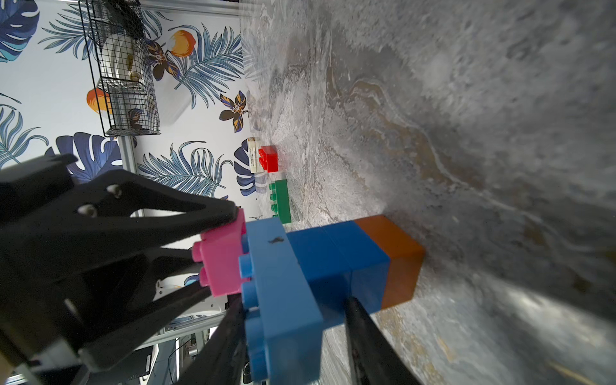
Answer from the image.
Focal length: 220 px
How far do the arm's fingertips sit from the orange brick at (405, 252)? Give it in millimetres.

roughly 53 mm

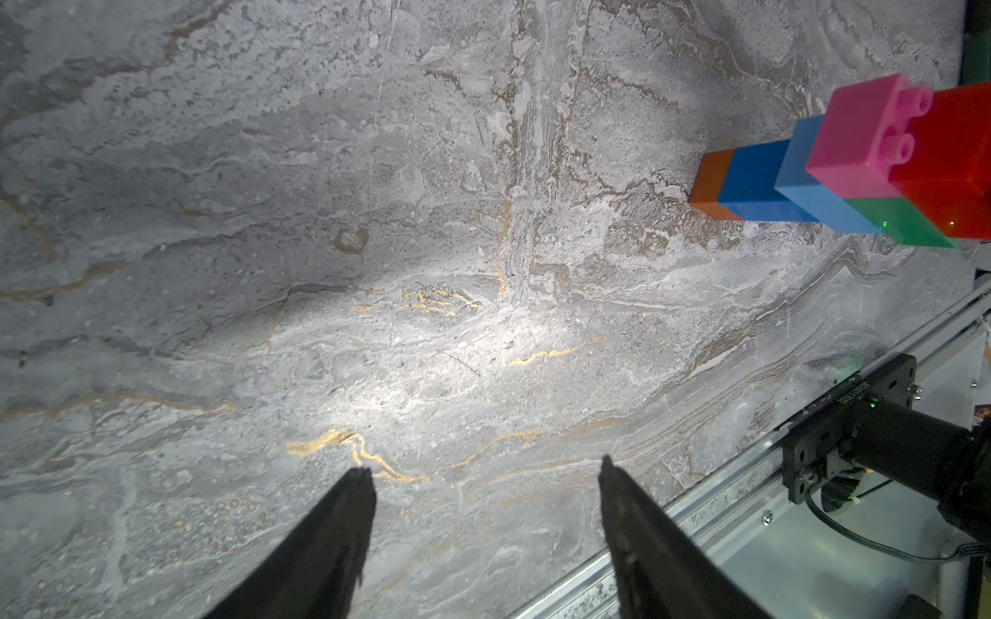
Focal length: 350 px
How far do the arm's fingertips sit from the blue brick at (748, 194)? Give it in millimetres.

roughly 197 mm

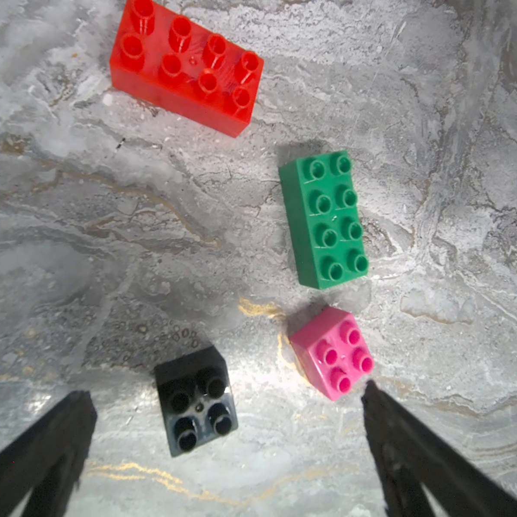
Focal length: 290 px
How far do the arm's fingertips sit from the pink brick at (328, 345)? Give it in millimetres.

roughly 70 mm

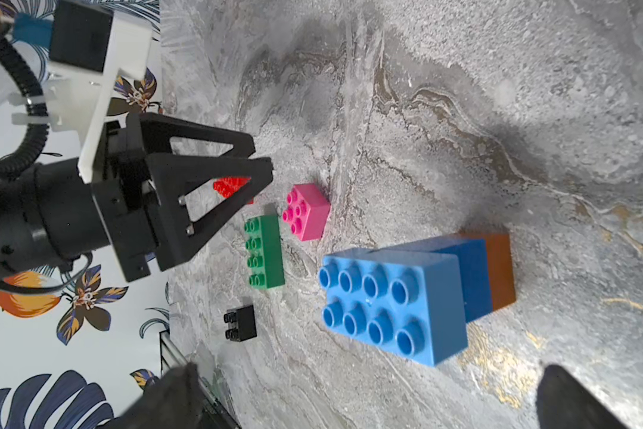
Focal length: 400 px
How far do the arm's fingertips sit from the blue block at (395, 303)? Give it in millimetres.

roughly 48 mm

